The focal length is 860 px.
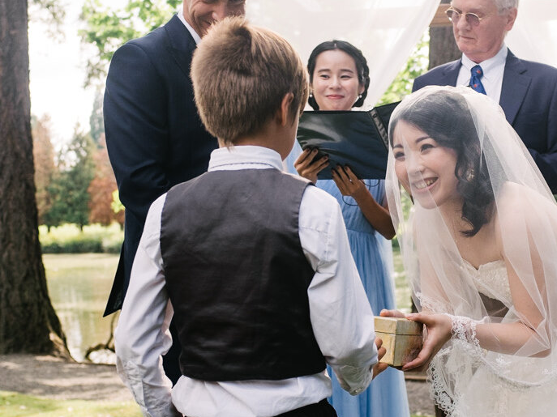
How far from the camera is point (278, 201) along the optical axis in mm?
1846

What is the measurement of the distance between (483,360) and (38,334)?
682cm

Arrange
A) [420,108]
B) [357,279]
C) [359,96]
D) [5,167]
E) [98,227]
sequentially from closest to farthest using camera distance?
[357,279]
[420,108]
[359,96]
[5,167]
[98,227]

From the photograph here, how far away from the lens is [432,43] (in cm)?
693

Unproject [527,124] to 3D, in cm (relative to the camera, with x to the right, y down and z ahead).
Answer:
(102, -35, 346)

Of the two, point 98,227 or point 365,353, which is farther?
point 98,227

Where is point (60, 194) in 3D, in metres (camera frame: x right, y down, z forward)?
(-7.00, -0.45, 28.67)

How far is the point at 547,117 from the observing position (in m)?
3.46

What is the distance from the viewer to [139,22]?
50.0 feet

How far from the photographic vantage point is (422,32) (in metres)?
5.73

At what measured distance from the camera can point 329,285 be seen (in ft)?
6.02

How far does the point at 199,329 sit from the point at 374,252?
1.55m

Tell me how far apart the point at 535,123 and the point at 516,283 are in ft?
4.37

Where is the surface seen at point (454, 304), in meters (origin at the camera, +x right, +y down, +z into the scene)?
(0.52, 0.29, 2.55)

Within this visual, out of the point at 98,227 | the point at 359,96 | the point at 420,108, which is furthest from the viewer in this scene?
the point at 98,227

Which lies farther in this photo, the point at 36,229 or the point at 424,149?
the point at 36,229

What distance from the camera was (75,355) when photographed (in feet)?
38.0

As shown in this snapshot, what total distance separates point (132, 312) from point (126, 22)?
45.5 feet

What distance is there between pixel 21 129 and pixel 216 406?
693cm

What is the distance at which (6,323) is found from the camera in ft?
27.5

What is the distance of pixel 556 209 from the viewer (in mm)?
2389

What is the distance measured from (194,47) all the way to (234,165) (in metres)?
0.88
